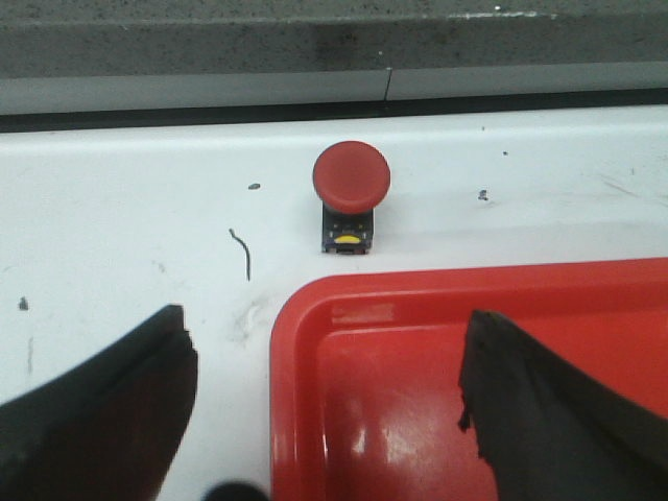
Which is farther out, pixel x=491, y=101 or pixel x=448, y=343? That's pixel x=491, y=101.
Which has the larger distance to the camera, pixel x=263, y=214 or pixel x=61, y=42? Pixel x=263, y=214 is the more distant one.
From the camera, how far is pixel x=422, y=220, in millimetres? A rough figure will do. Somewhere near 320 mm.
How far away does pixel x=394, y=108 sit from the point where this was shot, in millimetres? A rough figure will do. Somewhere near 357 mm.
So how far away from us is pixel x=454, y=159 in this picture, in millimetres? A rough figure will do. Somewhere near 341 mm.
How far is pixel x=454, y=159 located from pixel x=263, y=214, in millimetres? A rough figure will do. roughly 131 mm
